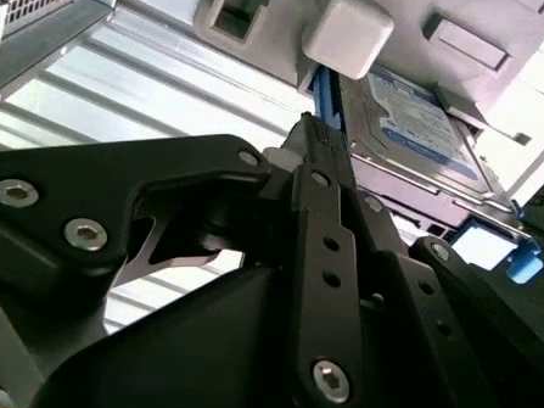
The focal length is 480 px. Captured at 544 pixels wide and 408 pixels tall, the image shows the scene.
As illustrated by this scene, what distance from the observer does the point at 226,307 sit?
81mm

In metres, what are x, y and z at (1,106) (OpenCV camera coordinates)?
(-0.210, -0.076, 0.372)

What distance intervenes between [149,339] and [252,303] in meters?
0.02

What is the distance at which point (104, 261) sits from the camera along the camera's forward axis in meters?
0.07

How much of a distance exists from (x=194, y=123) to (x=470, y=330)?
297mm

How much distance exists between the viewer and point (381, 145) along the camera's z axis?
221 millimetres

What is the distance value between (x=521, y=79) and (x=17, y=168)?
34.7 centimetres

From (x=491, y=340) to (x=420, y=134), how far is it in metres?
0.17

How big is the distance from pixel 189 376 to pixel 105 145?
52 millimetres

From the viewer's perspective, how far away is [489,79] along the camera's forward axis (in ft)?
1.08

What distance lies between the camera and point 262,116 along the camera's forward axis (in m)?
0.36

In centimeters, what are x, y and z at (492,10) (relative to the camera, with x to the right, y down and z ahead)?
(14.2, -12.5, 30.0)

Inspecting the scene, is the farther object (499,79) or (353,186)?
(499,79)

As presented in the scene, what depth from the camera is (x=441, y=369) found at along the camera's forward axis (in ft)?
0.25

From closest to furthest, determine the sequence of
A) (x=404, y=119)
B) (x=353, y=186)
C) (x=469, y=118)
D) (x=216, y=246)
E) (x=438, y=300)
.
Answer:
(x=438, y=300) → (x=216, y=246) → (x=353, y=186) → (x=404, y=119) → (x=469, y=118)

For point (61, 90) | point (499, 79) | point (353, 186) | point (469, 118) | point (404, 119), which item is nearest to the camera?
point (353, 186)

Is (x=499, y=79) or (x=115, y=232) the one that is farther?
(x=499, y=79)

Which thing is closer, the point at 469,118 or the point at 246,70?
the point at 469,118

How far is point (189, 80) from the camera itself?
0.35 metres

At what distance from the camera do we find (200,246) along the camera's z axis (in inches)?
4.52

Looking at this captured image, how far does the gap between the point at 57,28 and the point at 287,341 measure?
246 mm

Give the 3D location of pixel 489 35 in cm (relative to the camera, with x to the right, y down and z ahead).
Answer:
(14.4, -11.1, 30.9)

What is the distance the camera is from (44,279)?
0.07 meters
